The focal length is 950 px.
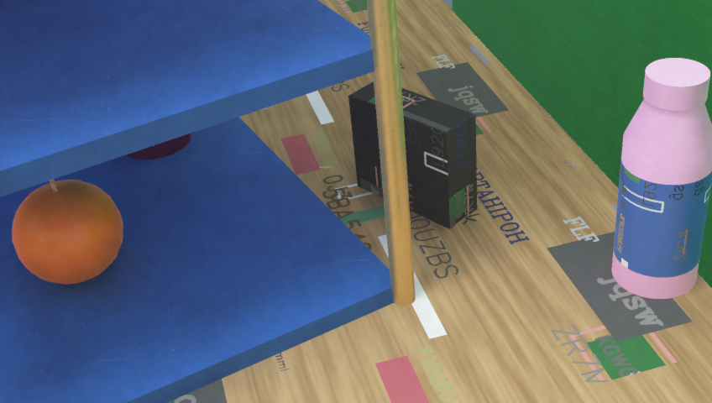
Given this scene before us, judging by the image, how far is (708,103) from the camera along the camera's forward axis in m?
0.80

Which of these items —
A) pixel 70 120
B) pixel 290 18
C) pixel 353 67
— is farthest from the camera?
pixel 290 18

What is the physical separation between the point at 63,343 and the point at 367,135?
0.22m

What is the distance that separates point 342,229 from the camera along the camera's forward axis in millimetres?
569

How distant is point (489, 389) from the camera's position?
0.47 meters

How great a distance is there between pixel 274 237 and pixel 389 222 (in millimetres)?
100

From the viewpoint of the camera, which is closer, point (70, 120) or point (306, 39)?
point (70, 120)

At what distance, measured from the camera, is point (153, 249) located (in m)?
0.57

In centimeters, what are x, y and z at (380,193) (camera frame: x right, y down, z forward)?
(1.6, -0.5, 61.0)

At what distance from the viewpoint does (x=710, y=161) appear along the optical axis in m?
0.47

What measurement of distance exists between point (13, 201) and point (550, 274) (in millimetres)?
349

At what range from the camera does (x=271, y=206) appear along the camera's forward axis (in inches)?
23.46

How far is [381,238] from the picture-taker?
57.7cm

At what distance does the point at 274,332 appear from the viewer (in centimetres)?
50.0

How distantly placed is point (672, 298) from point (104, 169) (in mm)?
376

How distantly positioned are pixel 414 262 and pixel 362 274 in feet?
0.13

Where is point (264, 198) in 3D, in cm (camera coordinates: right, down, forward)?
(-5.8, -0.2, 60.4)

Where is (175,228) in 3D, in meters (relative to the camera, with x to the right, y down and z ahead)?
(-0.111, 0.017, 0.585)

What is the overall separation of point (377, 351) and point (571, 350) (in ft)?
0.33

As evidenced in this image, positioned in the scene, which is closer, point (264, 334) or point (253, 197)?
point (264, 334)

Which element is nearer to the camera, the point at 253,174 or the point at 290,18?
the point at 290,18

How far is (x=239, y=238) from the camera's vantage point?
570 millimetres

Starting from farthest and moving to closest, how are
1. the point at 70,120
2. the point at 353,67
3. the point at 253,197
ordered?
the point at 253,197 > the point at 353,67 > the point at 70,120
